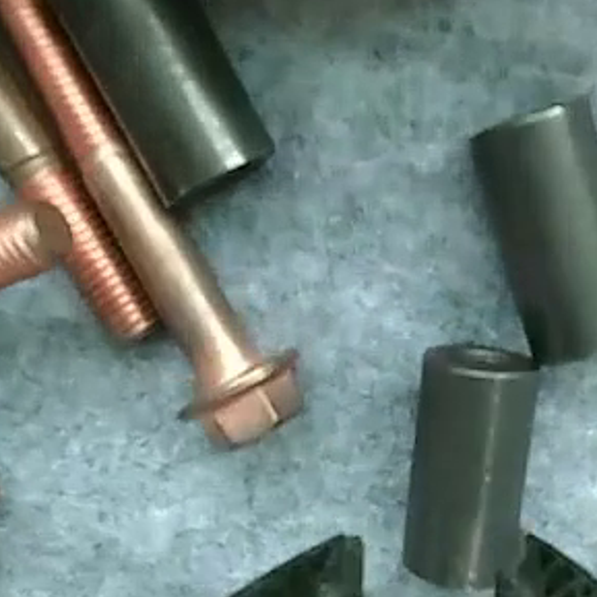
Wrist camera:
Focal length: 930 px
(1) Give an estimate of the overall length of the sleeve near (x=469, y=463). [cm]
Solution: 3.6 centimeters
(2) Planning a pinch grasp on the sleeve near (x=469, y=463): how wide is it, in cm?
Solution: 1.7 centimeters
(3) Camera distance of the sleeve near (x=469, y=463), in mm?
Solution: 134 millimeters
